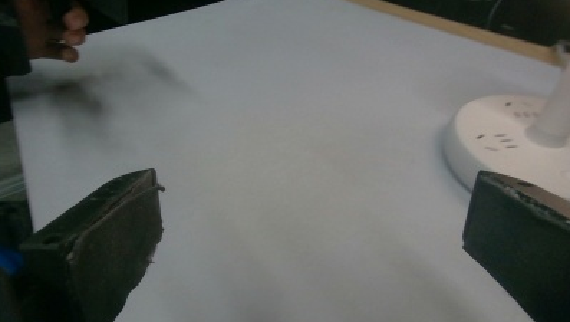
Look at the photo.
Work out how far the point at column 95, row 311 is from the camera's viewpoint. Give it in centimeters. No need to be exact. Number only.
6
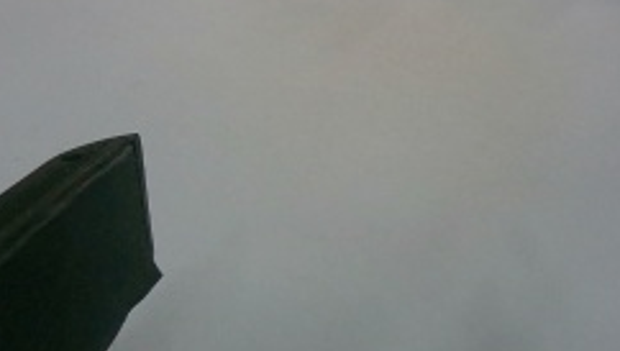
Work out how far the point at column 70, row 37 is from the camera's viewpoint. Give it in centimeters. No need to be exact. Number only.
28
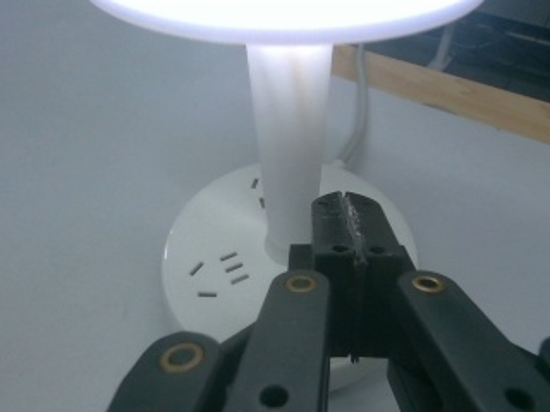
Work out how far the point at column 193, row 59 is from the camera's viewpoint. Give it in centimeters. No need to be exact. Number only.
34
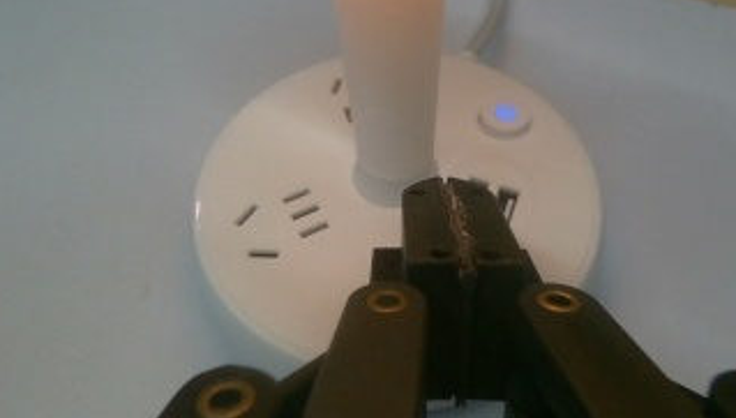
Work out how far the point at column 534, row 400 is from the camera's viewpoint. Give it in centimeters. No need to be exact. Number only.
7
